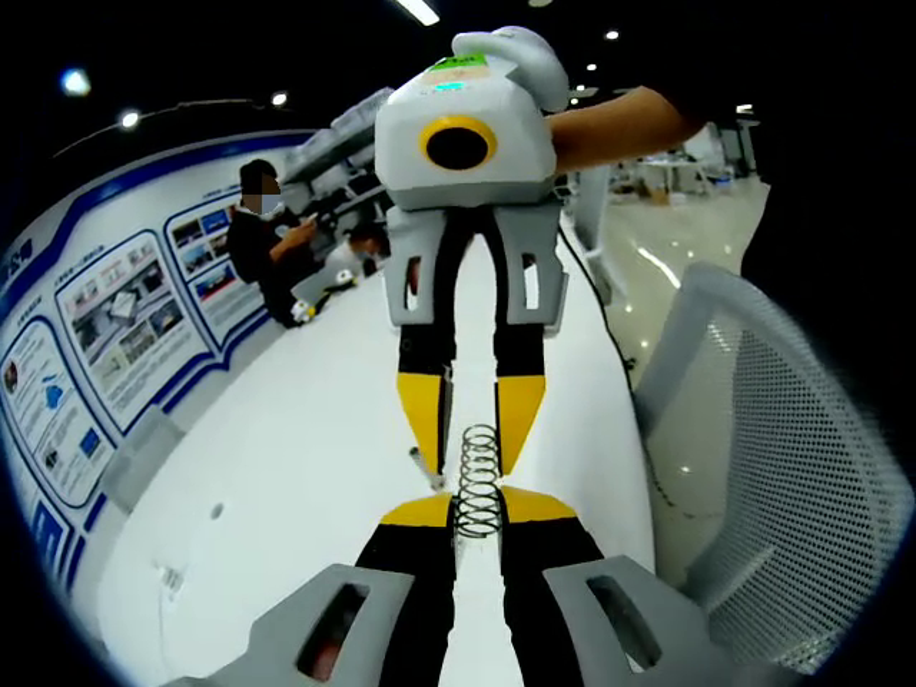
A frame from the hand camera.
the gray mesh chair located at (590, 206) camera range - 97.5 cm
